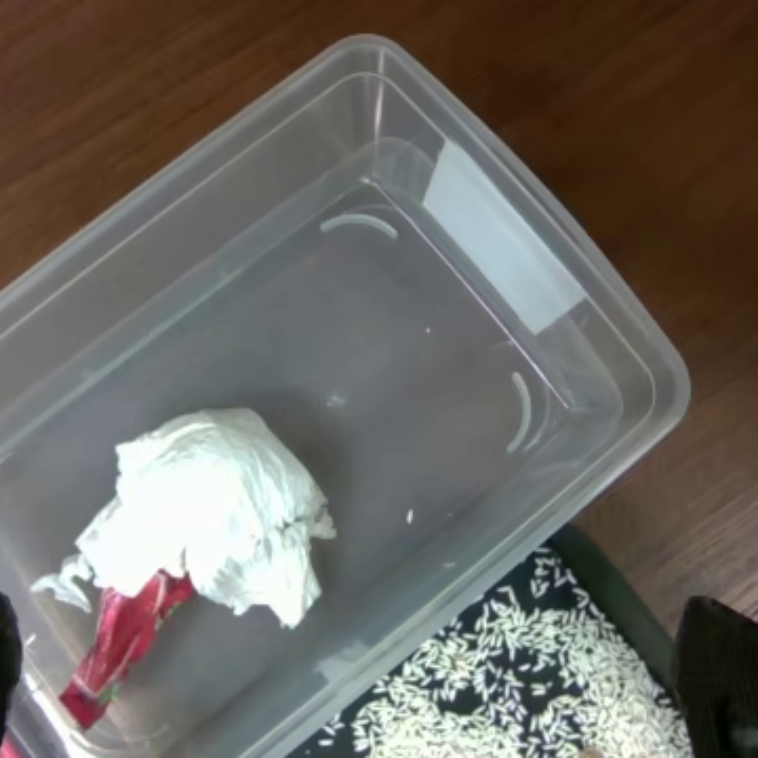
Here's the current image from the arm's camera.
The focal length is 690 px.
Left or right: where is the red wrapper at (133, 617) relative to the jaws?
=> left
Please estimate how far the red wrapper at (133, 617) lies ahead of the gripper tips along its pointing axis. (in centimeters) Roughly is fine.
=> 16 centimeters
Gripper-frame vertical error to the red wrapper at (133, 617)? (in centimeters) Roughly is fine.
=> down 15 centimeters
